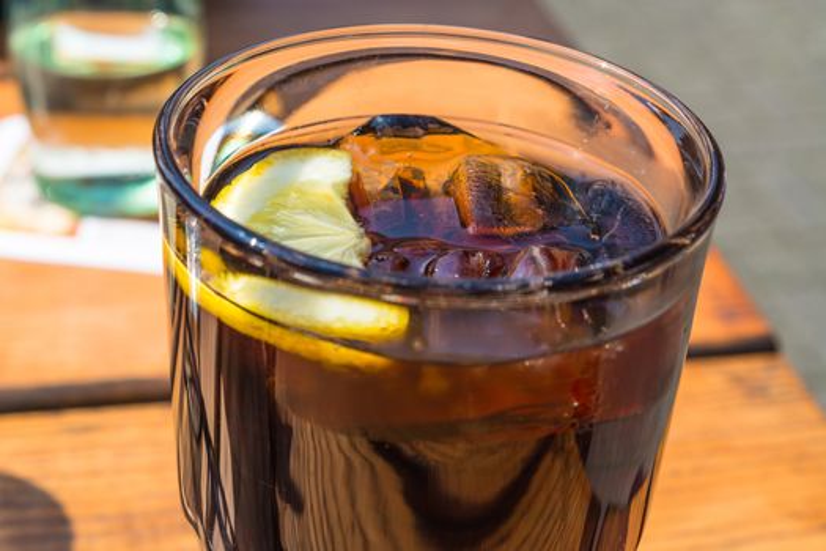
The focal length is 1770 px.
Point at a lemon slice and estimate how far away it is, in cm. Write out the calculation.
Pixel: (280, 303)
Edge pixels: (167, 268), (400, 334)
Size in the image = sqrt((400 - 167)**2 + (334 - 268)**2) = 242 px
Actual size ~ 3.5 cm
Distance from the camera = focal length * actual size / size in the image = 1770 * 3.5 / 242 = 25.6 cm
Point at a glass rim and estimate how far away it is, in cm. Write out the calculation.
Pixel: (427, 284)
Edge pixels: (153, 142), (715, 213)
Size in the image = sqrt((715 - 153)**2 + (213 - 142)**2) = 566 px
Actual size ~ 8.3 cm
Distance from the camera = focal length * actual size / size in the image = 1770 * 8.3 / 566 = 26.0 cm
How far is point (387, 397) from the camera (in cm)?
26.2
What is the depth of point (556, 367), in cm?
26.1
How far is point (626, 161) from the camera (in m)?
0.312
